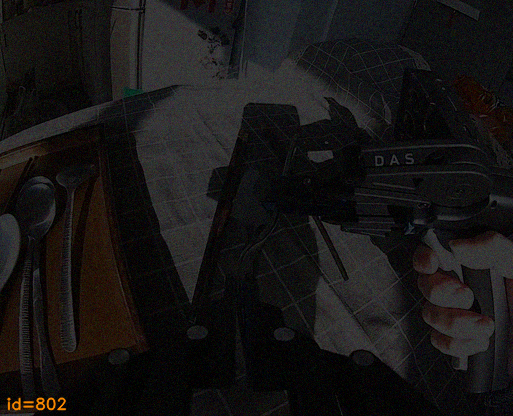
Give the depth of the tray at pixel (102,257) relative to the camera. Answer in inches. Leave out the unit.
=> 6.5
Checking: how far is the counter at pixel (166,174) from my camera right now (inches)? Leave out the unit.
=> 9.9
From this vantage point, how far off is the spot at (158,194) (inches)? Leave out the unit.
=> 9.1
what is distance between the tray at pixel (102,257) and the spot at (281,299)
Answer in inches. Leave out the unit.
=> 5.5
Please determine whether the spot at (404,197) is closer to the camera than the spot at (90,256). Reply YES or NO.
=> YES.
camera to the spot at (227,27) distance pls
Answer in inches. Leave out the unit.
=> 30.1
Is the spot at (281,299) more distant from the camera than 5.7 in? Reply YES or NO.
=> YES.
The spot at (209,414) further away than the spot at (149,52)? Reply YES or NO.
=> NO.
